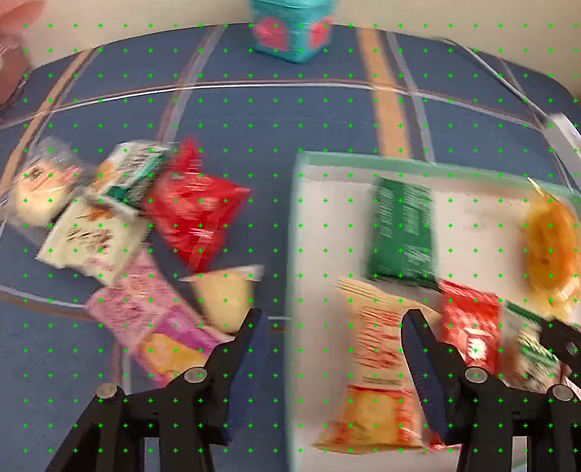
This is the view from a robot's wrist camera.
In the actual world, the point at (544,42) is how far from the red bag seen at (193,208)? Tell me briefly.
Straight line: 0.570 m.
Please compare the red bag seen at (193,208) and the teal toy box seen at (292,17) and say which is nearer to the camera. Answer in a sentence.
The red bag is nearer.
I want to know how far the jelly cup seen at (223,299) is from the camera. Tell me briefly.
Maybe 0.172 m.
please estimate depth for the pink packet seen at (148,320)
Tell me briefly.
Maybe 0.159 m.
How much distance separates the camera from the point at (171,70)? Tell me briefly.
Somewhere near 0.299 m.
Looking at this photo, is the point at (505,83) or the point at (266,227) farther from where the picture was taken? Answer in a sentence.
The more distant is the point at (505,83).
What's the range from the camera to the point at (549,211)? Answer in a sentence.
The camera is 0.187 m from the point at (549,211).
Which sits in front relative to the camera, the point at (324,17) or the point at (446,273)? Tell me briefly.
Should be the point at (446,273).
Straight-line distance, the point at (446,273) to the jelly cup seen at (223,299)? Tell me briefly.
0.156 m or so.
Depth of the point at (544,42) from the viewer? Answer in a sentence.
The camera is 0.302 m from the point at (544,42).
